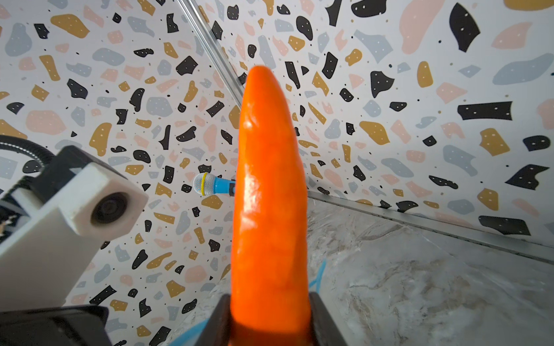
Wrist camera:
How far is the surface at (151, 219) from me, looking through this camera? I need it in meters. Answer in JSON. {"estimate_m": 0.587}
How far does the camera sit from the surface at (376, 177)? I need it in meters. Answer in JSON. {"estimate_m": 0.511}
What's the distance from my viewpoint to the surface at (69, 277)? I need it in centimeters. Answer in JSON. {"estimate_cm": 12.2}
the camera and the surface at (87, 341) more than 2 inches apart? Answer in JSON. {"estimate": true}
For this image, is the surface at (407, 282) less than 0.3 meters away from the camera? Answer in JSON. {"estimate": false}
